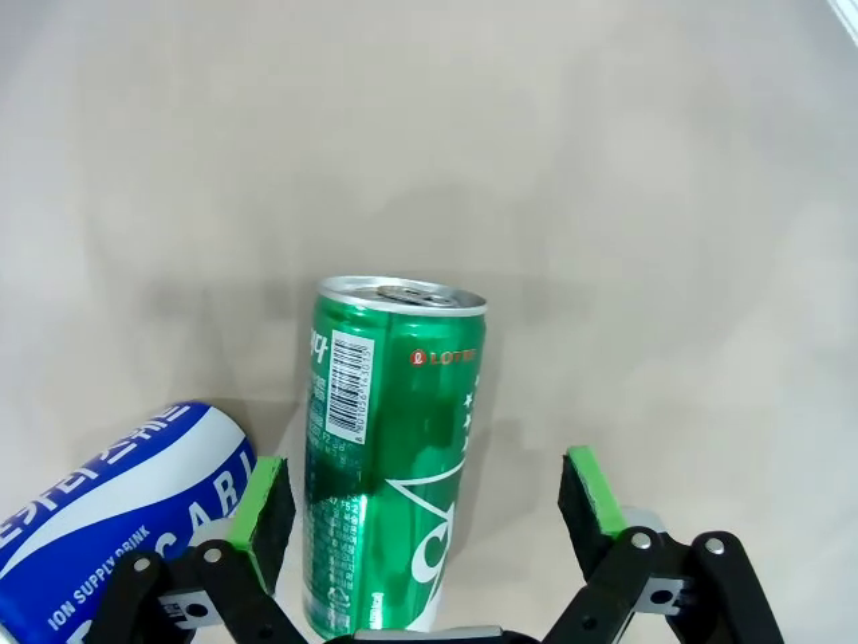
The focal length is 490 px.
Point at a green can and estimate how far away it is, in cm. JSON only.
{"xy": [389, 456], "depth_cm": 12.7}
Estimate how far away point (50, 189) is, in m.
0.17
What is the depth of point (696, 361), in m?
0.17
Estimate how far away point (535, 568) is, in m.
0.19
